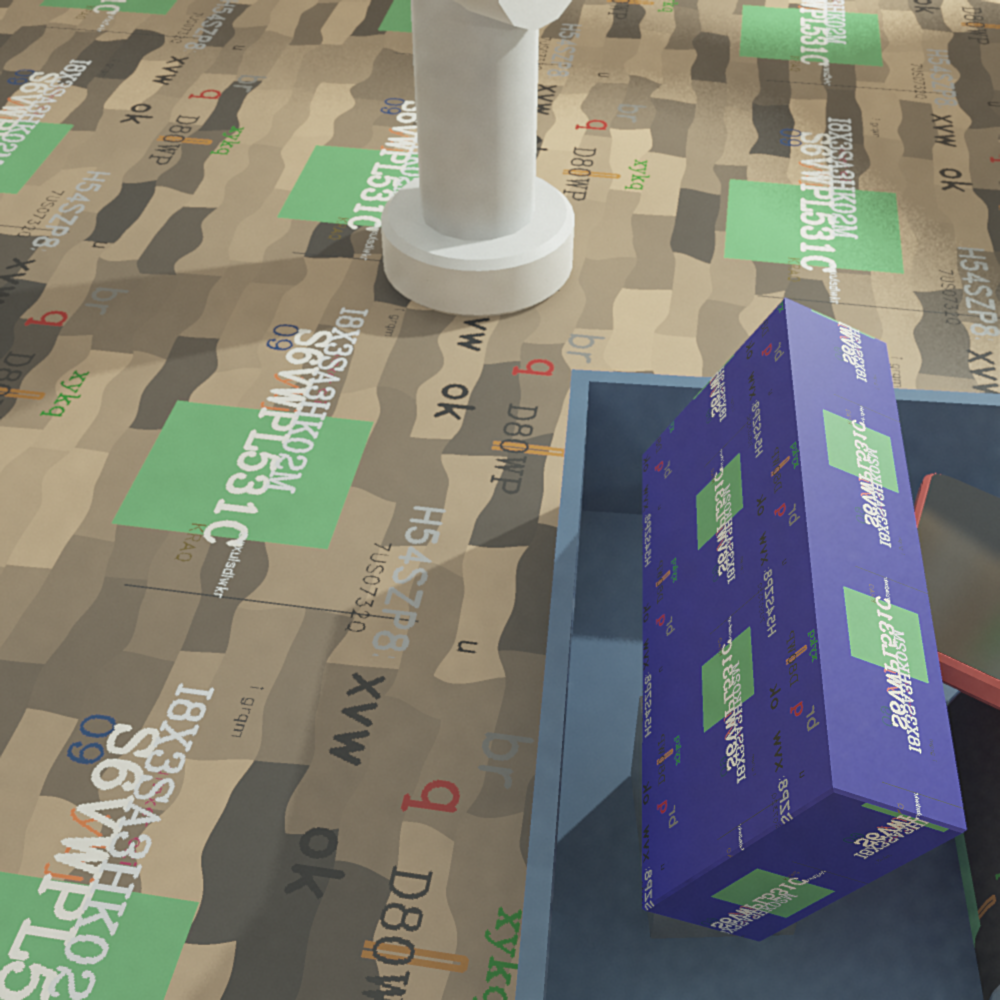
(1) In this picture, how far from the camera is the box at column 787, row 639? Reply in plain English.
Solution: Somewhere near 35.4 centimetres.
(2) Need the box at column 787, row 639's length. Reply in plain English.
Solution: Approximately 18.6 centimetres.
